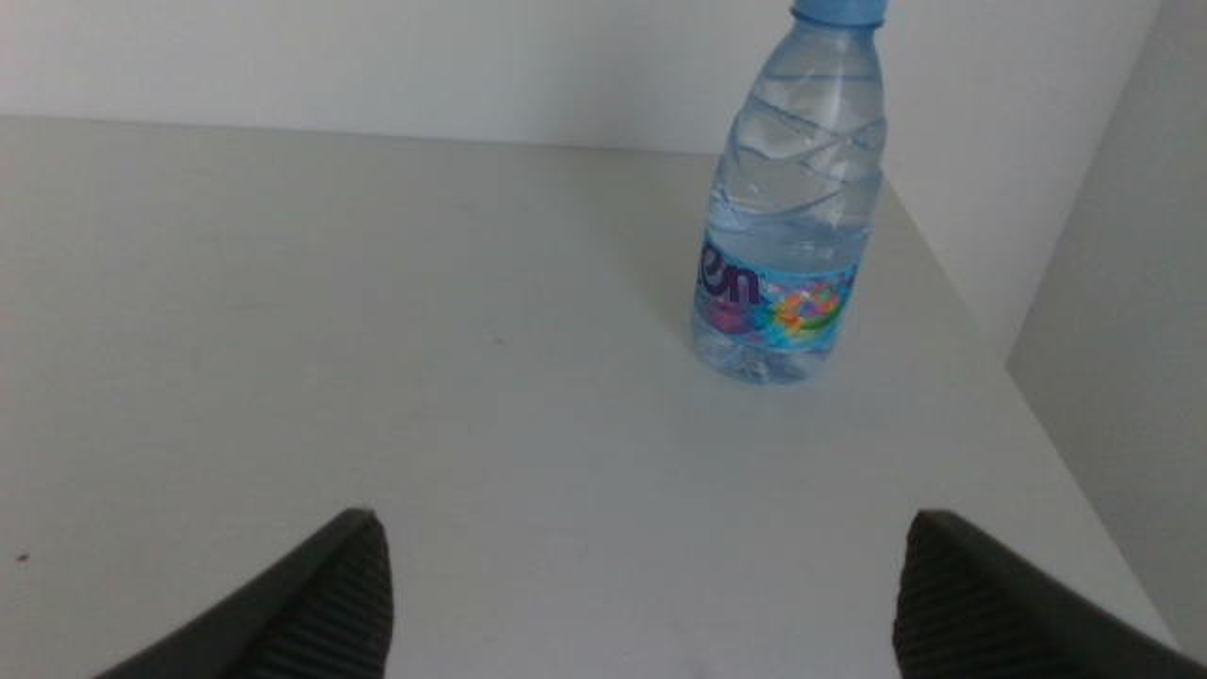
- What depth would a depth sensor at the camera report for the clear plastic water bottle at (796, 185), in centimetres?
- 31.9 centimeters
